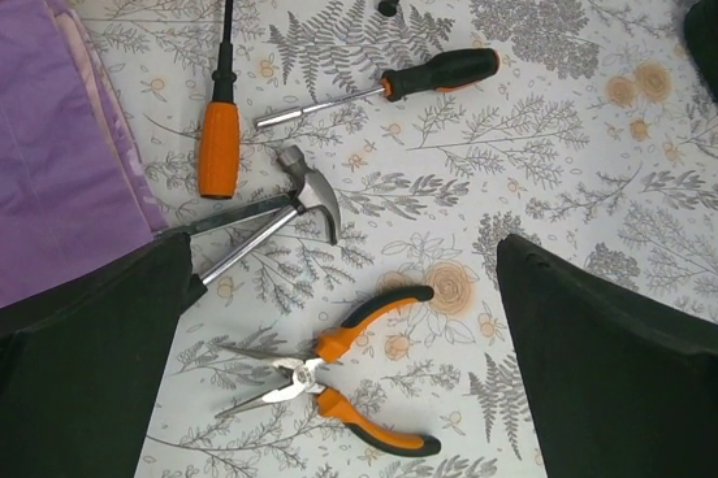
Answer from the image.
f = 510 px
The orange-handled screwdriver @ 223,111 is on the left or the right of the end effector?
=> left
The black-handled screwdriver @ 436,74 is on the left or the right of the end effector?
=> right
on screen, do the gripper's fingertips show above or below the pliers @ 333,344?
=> above
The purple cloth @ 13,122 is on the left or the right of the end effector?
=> left
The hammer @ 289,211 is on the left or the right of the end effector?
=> left
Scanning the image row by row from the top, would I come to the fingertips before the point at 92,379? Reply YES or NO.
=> YES
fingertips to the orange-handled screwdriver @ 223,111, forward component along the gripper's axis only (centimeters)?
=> 17 centimeters
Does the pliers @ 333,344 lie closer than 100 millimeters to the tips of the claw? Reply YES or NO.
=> NO
